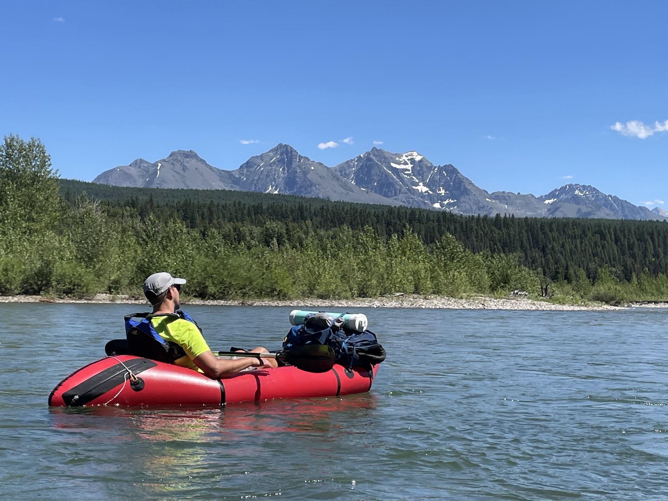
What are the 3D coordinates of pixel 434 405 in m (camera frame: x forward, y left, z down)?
(10.69, -1.49, 2.29)

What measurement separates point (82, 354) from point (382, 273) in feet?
181

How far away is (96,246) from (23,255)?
5229 mm

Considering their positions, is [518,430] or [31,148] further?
[31,148]

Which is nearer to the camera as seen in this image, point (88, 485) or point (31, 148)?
point (88, 485)

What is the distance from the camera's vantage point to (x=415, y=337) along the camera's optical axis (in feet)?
78.3

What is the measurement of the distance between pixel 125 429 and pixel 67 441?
0.80m

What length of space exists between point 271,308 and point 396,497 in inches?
1640

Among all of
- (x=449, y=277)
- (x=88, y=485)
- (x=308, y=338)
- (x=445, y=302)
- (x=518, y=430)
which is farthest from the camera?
(x=449, y=277)

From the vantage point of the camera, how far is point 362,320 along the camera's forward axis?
37.8 ft

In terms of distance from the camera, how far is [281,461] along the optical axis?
7113 millimetres

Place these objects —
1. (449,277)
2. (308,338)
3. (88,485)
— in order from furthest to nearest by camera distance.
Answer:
(449,277) → (308,338) → (88,485)

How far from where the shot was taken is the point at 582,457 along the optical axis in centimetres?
765

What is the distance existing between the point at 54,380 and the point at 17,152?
58.4 meters

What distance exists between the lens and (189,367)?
9.75 m

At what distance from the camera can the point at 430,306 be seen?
58.5 m

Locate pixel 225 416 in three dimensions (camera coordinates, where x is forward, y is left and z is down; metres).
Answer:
(9.25, 1.40, 2.13)

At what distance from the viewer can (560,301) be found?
233ft

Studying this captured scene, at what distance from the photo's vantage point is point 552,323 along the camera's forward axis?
120 ft

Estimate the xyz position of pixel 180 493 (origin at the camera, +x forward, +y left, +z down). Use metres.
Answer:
(5.95, 1.26, 2.00)

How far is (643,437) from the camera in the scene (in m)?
8.73

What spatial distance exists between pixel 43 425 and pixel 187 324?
2.04 m

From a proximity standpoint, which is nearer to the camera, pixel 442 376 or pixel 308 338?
pixel 308 338
